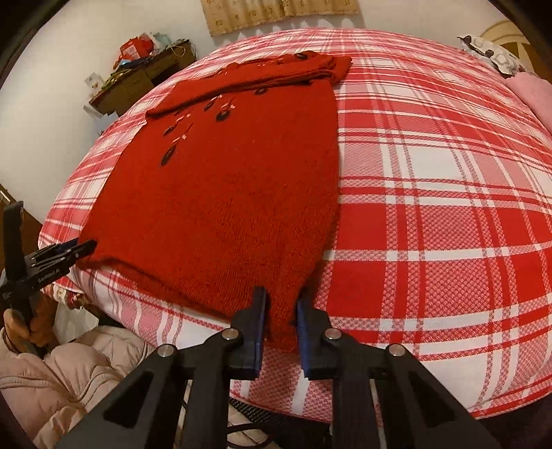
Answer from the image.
Can you tell me whether the spot at (x=129, y=380) or the spot at (x=218, y=118) is closer to the camera?
The spot at (x=129, y=380).
Is the spot at (x=177, y=357) more in the foreground than the spot at (x=133, y=137)?
Yep.
distance camera the spot at (x=403, y=123)
16.5 centimeters.
